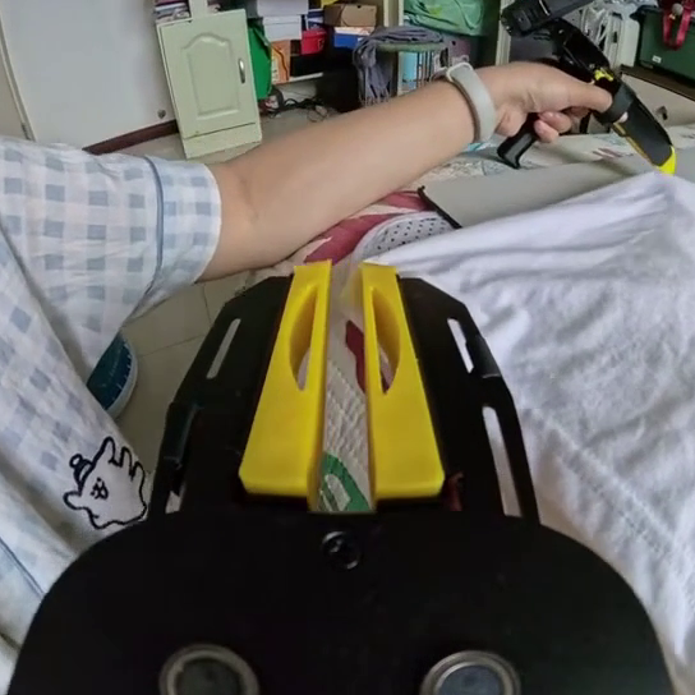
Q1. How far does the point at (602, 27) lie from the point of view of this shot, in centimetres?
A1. 108.4 cm

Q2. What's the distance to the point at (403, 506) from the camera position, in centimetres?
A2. 6.5 cm

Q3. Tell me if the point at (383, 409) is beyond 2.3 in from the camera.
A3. Yes

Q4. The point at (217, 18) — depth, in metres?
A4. 1.236 m

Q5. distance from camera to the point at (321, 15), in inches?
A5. 64.5 in

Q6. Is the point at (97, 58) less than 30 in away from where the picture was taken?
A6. No

